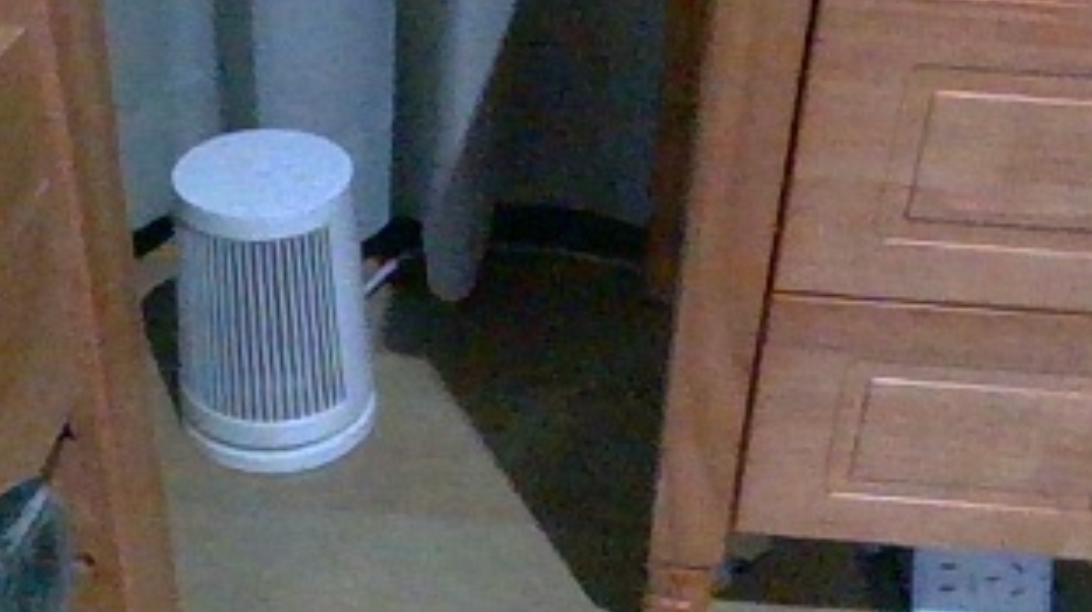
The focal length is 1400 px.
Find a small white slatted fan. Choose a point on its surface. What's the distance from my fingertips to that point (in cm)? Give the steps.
Where the fingertips would meet: at (618, 544), depth ≈ 10.2 cm
Small white slatted fan: at (274, 351), depth ≈ 88.4 cm
Forward = object depth - fingertip depth = 88.4 - 10.2 = 78.2 cm
Right of the fingertips ≈ -14.9 cm
Down from the fingertips ≈ 4.3 cm
Distance = √(forward² + right² + down²) = √(78.2² + (-14.9)² + 4.3²) = 79.7 cm
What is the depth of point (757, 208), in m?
0.603
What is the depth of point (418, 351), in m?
1.039
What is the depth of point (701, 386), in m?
0.667
